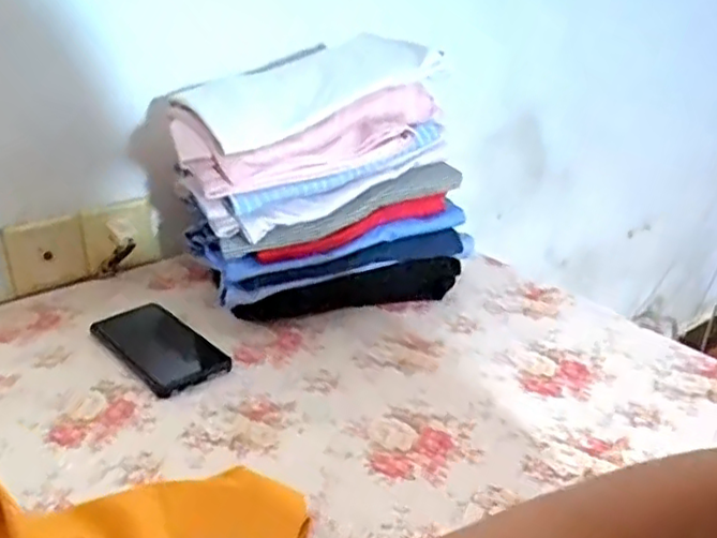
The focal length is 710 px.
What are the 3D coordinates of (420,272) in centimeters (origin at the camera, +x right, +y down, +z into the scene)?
(7.0, 0.4, 79.2)

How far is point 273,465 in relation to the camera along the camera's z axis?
1.813ft

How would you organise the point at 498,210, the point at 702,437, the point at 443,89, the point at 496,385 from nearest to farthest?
1. the point at 702,437
2. the point at 496,385
3. the point at 443,89
4. the point at 498,210

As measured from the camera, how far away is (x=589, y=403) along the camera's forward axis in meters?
0.641

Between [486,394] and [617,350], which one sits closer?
[486,394]

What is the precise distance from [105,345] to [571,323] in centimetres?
48.1

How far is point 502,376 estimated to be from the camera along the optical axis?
0.677 m

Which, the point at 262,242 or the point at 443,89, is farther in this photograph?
the point at 443,89

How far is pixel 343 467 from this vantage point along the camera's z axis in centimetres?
55.4

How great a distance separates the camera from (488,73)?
104.9cm

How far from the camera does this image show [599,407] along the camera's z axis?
0.637 meters

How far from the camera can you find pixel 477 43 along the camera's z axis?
974mm

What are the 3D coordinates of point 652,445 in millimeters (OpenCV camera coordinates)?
(244, 147, 589)

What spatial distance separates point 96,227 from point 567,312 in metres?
0.546

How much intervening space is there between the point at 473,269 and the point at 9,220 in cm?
55.7

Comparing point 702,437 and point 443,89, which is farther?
point 443,89

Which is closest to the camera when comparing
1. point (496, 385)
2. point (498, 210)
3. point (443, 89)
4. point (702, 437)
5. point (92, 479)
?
point (92, 479)

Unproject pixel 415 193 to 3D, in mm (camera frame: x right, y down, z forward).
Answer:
(60, -80, 752)

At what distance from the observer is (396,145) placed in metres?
0.728

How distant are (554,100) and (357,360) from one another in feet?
1.913

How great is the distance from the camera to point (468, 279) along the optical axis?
0.845 m

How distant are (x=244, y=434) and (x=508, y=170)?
92.1 centimetres

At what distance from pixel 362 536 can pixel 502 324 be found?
1.093ft
